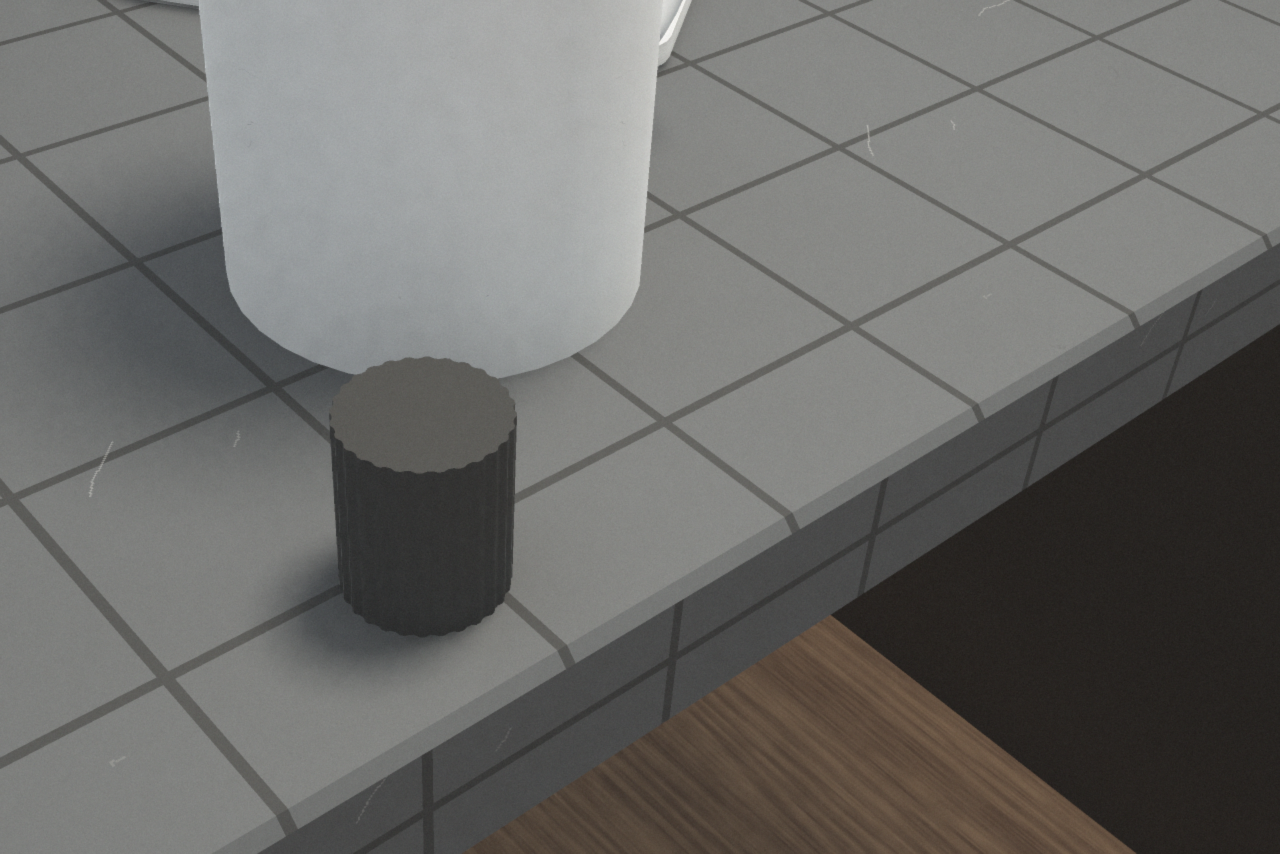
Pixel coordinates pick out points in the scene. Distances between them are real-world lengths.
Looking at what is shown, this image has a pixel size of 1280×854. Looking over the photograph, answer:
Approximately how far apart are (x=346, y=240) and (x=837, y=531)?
89 millimetres

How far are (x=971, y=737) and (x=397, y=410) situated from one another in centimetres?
97.6

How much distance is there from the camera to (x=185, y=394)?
0.266 meters

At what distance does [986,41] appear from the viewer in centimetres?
38.6

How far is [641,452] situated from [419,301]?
4.2cm

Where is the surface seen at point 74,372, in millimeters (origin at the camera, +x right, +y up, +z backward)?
(-91, 9, -269)

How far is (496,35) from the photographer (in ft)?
0.775

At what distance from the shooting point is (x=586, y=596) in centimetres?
23.7

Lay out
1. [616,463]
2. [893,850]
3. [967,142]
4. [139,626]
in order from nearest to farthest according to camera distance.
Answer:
[139,626] → [616,463] → [967,142] → [893,850]

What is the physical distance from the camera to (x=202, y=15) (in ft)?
0.842

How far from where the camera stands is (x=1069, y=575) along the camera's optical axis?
1.021 meters

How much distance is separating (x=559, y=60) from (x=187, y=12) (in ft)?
0.519

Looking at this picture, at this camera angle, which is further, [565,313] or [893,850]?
[893,850]

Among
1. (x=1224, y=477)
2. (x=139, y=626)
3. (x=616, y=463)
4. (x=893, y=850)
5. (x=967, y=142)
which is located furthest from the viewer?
(x=893, y=850)

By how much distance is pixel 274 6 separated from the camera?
237mm

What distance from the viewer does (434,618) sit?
0.747 ft

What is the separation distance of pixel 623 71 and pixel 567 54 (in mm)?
14

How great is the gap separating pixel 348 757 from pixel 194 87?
0.593 ft

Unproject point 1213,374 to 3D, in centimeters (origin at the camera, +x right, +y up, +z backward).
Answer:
(30.2, 2.8, -88.4)

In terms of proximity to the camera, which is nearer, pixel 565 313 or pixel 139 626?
pixel 139 626

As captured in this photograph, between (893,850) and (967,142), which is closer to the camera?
(967,142)

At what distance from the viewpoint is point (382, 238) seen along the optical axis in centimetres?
25.5

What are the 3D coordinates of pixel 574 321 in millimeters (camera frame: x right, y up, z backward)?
(-11, 17, -277)
